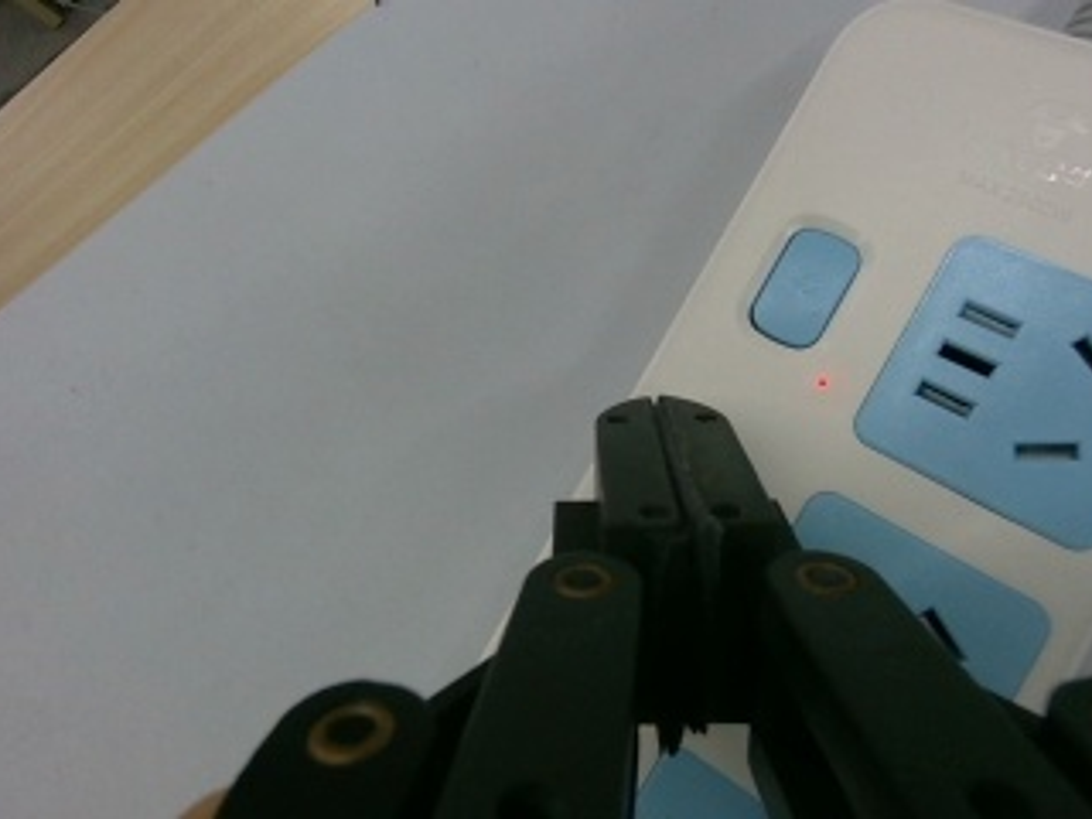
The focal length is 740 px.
Which would a vertical shutter slit moving right-to-left across the frame expose first, the blue switch seen at (803, 288) or the strip seen at (1049, 206)?
Answer:
the strip
Rotate the picture so its left edge becomes the top. Is the blue switch seen at (803, 288) now below or above the strip seen at (1049, 206)?
Answer:
above
